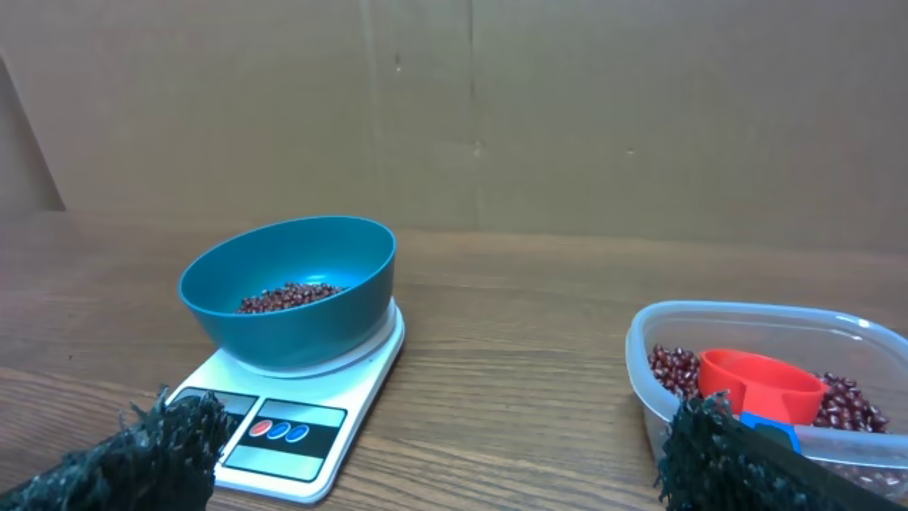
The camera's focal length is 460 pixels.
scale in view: Yes.
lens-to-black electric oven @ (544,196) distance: Not found.
